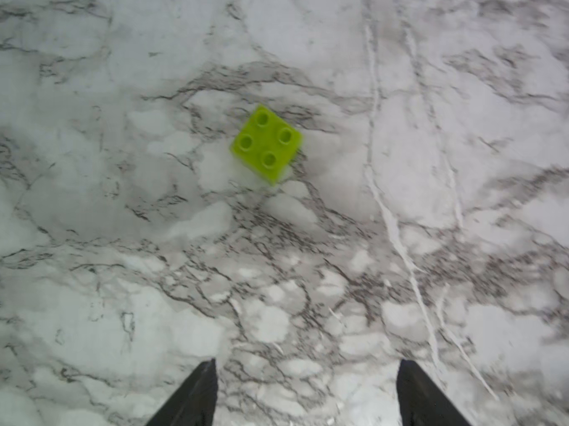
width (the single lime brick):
3 cm
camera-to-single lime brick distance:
16 cm
